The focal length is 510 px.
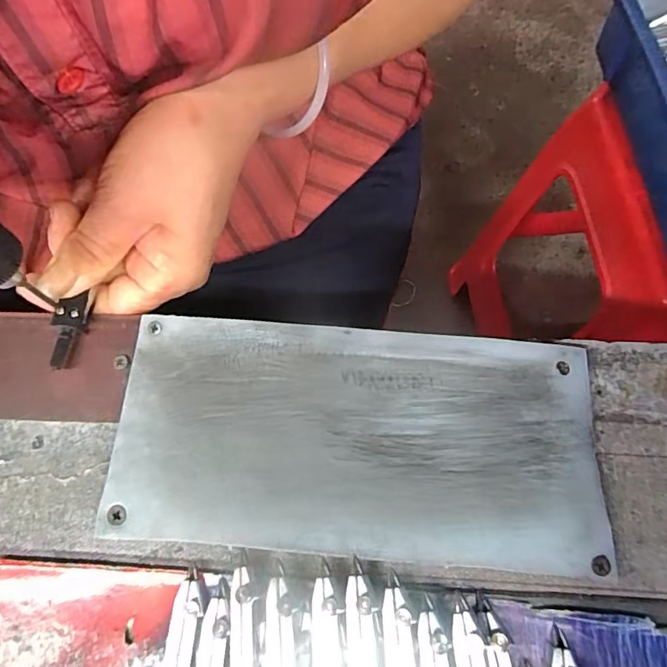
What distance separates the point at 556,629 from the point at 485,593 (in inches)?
1.09

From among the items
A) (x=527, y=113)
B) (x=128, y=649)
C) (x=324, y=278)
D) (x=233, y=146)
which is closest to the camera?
(x=128, y=649)

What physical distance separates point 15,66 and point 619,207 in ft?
1.564

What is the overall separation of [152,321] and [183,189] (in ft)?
0.200

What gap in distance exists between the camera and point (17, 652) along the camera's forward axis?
19.6cm

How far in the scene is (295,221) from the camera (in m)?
0.341

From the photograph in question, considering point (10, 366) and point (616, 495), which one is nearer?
point (616, 495)

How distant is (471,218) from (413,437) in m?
0.879

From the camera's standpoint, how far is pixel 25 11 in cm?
18.0

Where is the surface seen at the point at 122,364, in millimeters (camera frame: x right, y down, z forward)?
(-96, 14, 232)

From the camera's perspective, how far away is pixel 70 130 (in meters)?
0.254

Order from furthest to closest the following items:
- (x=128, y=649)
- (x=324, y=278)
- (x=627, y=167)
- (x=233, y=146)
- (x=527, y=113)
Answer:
(x=527, y=113), (x=627, y=167), (x=324, y=278), (x=233, y=146), (x=128, y=649)

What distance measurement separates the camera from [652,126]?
0.424 metres

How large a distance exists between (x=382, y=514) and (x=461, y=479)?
35 mm

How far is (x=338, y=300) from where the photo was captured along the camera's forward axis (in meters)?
0.367

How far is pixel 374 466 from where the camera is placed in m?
0.209

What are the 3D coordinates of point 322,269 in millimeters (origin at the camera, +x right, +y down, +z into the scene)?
(-8, -45, 361)

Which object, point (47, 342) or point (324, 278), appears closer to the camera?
point (47, 342)

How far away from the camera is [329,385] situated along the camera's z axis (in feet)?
0.724

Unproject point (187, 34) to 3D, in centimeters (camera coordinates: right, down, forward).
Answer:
(-5.3, -11.0, 18.7)

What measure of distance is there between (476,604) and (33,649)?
0.564ft

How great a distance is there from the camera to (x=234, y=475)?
21.0 centimetres

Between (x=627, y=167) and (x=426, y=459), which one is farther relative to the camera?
(x=627, y=167)
